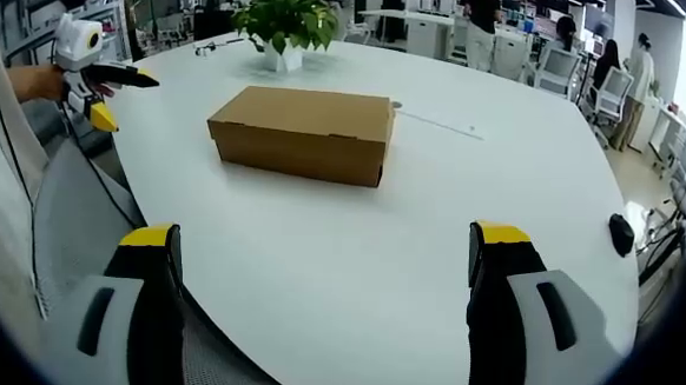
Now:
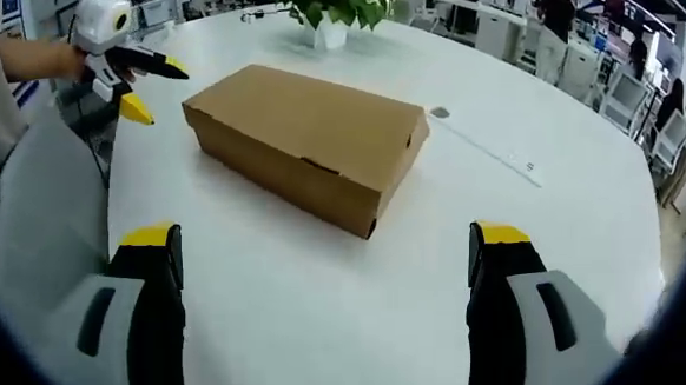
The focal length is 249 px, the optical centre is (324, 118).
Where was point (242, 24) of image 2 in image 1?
[197, 57]
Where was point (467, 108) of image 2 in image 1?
[416, 99]
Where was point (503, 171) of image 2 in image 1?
[452, 134]
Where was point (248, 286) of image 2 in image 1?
[307, 239]
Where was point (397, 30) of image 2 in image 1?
[340, 47]
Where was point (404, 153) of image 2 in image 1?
[387, 123]
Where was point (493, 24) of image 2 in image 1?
[422, 28]
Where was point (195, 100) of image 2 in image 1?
[219, 116]
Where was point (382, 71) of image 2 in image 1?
[339, 82]
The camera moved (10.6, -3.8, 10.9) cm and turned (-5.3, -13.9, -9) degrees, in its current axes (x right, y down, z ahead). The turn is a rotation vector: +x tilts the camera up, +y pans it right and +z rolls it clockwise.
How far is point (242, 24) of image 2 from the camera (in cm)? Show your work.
In image 1: (197, 57)
Lens distortion: too large to triangulate
Depth ≈ 116.3 cm
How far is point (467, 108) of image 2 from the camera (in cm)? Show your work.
In image 1: (416, 99)
Lens distortion: too large to triangulate
Depth ≈ 46.9 cm
